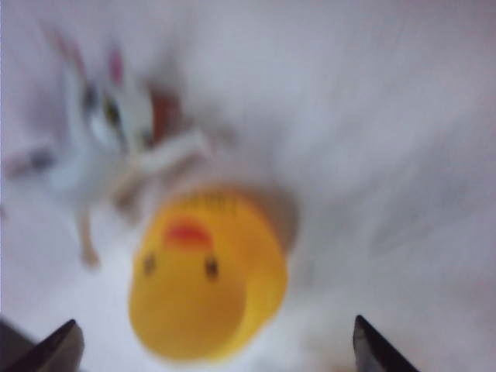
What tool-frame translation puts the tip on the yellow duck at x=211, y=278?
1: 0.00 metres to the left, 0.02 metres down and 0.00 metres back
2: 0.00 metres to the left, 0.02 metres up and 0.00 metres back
2: 0.00 metres to the left, 0.02 metres up and 0.00 metres back

